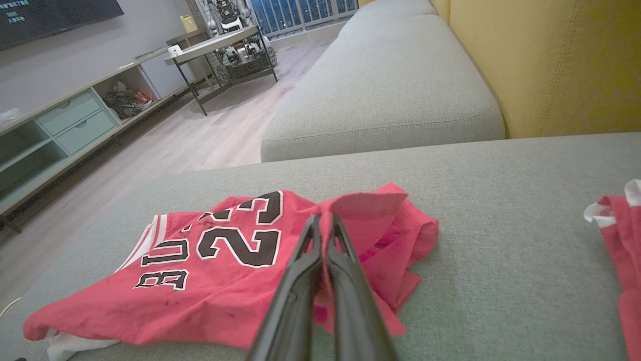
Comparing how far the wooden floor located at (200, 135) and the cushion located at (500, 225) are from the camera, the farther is the wooden floor.
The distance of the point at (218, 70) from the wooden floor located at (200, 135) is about 1.15 meters.
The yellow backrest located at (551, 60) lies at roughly 0.34 meters from the camera.
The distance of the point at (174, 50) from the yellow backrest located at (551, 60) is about 2.12 meters.
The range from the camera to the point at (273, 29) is 3.22 meters.
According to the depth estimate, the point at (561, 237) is 0.20 meters from the camera.
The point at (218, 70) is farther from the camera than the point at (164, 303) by 2.24 meters.
